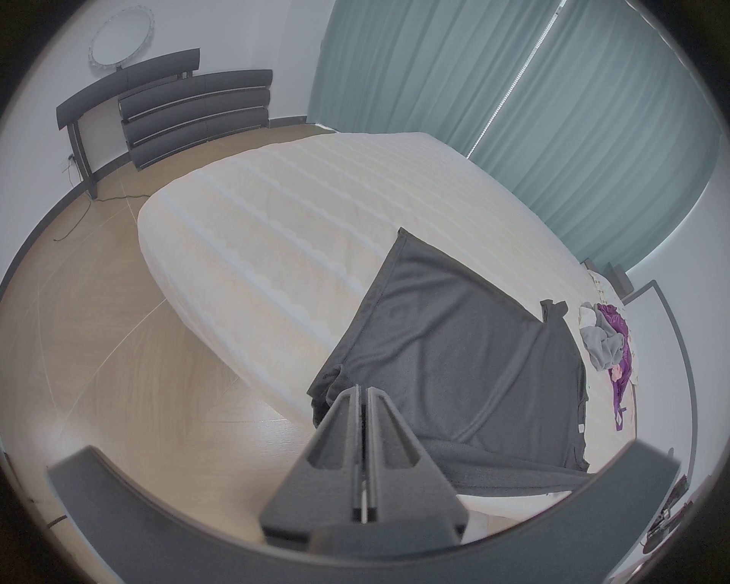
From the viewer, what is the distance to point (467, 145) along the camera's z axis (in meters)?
1.108

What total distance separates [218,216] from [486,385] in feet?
1.480

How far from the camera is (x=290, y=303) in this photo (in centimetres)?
21.2

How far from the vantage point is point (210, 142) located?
1085 mm

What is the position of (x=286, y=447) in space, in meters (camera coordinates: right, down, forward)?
(-0.214, 0.433, 0.435)

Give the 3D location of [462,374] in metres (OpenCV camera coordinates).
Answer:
(0.127, 0.107, 0.228)

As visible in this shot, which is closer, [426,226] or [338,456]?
[338,456]

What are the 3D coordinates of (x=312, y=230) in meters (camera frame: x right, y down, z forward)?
(-0.076, -0.089, 0.277)

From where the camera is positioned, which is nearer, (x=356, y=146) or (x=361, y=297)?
(x=361, y=297)

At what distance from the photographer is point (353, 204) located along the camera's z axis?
34.2cm

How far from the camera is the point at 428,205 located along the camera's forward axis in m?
0.433

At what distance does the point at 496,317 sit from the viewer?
30.5 cm

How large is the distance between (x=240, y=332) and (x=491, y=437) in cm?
32.6

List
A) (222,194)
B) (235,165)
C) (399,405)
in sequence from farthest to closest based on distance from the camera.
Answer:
(235,165), (222,194), (399,405)

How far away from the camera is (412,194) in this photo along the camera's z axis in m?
0.437

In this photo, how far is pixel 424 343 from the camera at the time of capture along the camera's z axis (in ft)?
0.770

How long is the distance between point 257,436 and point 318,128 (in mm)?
2510

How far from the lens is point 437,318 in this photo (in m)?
0.262

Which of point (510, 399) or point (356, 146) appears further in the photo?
point (356, 146)

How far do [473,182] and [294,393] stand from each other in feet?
3.140

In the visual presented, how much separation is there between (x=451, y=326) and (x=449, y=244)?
0.189 metres

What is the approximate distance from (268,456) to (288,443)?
2.64 inches

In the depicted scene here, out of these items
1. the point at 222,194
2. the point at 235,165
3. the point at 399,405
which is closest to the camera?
the point at 399,405
